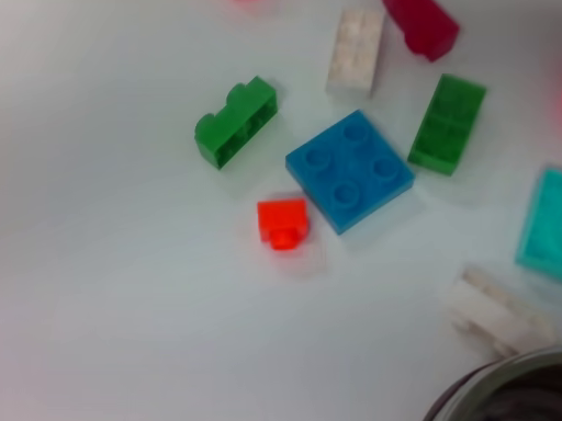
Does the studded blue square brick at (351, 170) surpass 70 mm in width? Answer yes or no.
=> No.
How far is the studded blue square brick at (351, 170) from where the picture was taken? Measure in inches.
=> Roughly 8 in.
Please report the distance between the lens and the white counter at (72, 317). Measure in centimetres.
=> About 21 cm.
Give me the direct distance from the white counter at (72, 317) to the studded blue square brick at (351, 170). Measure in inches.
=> approx 4 in
